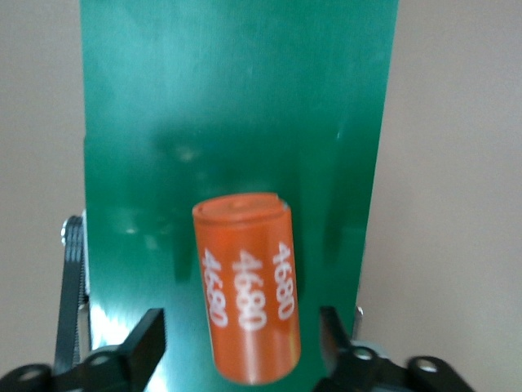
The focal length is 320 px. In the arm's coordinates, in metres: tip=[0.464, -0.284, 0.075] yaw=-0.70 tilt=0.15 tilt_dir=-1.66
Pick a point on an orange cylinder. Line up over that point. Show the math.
Orange cylinder: pixel (243, 230)
Where the gripper would land: (243, 319)
Offset right in the image ≈ 0.001 m
Offset up in the image ≈ 0.056 m
Image right, in the arm's axes = (cos(yaw), sin(yaw)) = (cos(-0.70), sin(-0.70)) = (0.765, -0.644)
Image up, in the arm's axes = (-sin(yaw), cos(yaw)) = (0.644, 0.765)
Move = offset right × image right + offset up × image up = 0.001 × (0.765, -0.644) + 0.056 × (0.644, 0.765) = (0.037, 0.042) m
New position = tip + move = (0.464, -0.284) + (0.037, 0.042) = (0.501, -0.242) m
Distance to move = √(0.037² + 0.042²) = 0.056 m
Lined up already (within 0.02 m)? 0.056 ≥ 0.02, so no
